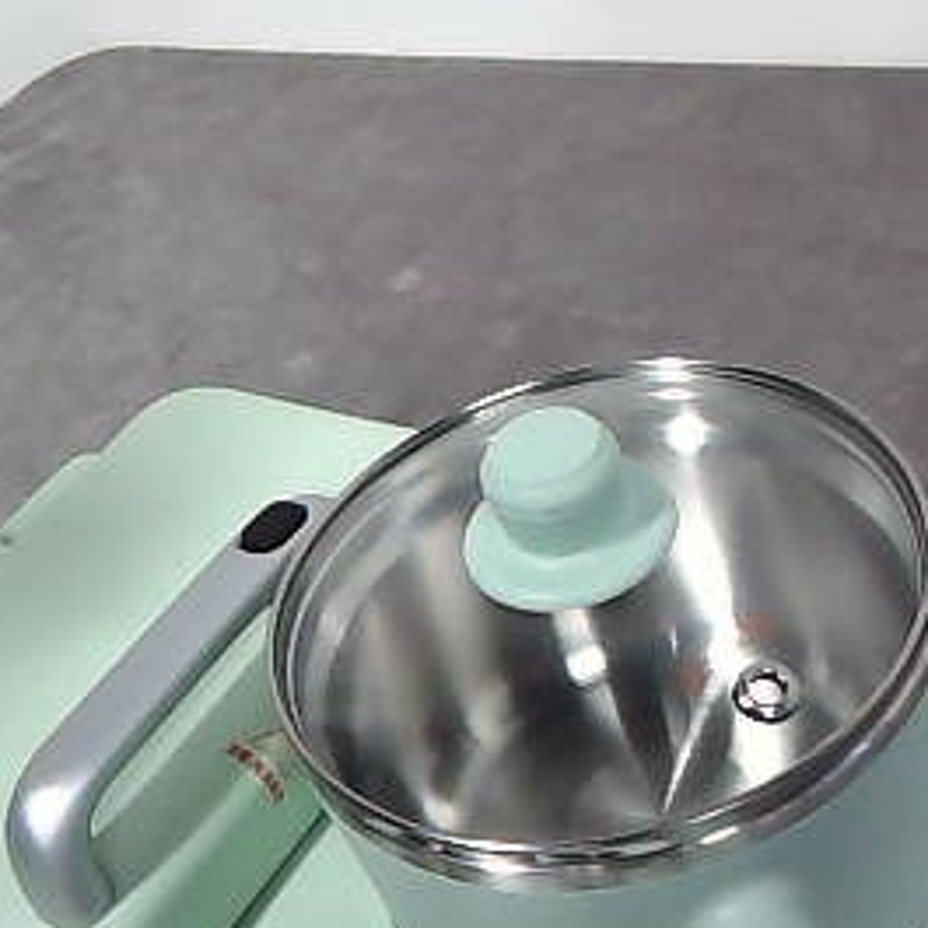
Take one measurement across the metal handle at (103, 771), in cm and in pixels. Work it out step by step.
Actual size ≈ 10.9 cm
Edges: (32, 906), (224, 548)
Size in pixels = √((224 - 32)² + (906 - 548)²) = 406 px
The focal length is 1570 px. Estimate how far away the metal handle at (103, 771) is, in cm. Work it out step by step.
Depth = focal length × actual size / size in pixels = 1570 × 10.9 / 406 = 42.2 cm
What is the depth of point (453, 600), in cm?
38.0
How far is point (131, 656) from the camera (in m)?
0.42
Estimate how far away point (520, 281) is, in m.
0.73
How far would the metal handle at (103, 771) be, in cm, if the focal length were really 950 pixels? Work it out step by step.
Depth = focal length × actual size / size in pixels = 950 × 10.9 / 406 = 25.5 cm
